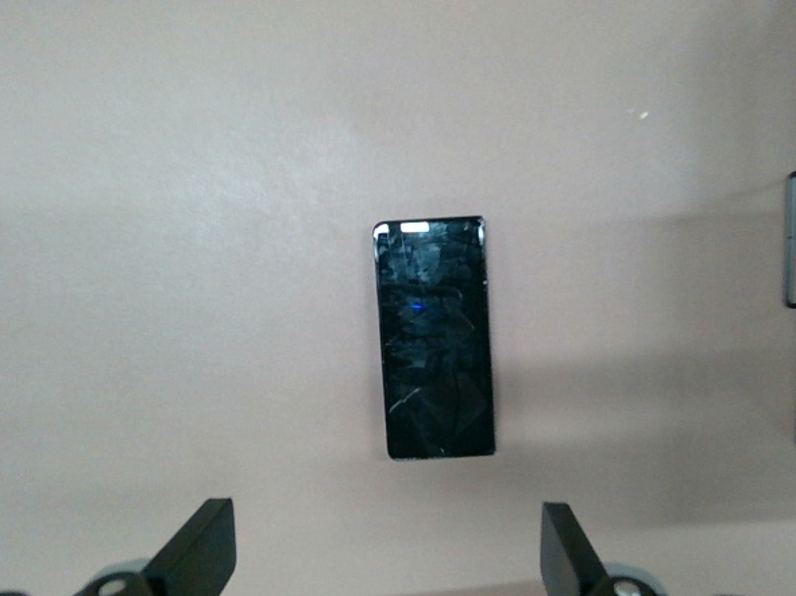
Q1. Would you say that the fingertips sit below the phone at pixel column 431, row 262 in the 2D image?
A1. Yes.

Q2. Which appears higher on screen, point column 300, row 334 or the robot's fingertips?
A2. Point column 300, row 334 is higher in the picture.

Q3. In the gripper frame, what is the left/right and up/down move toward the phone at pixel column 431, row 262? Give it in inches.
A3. Shift it 0.6 in right and 3.1 in up.

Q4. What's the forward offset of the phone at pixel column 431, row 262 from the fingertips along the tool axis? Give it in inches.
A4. I'd say 7.2 in.

